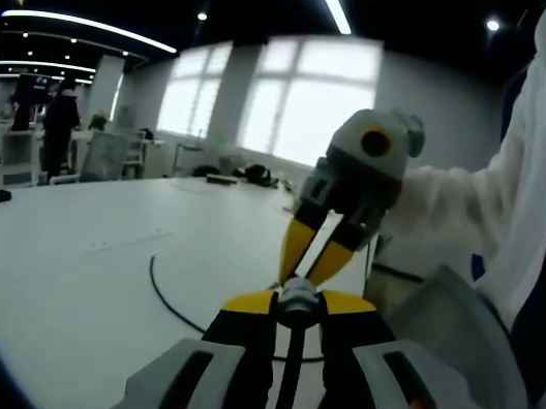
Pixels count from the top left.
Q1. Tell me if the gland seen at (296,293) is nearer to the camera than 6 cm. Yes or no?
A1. No.

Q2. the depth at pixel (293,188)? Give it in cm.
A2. Roughly 161.9 cm.

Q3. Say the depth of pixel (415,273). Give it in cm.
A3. Roughly 206.6 cm.

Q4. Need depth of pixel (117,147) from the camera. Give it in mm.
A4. Roughly 1190 mm.

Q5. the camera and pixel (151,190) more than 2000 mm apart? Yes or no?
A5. No.

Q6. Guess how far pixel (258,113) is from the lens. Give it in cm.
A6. Roughly 270.1 cm.

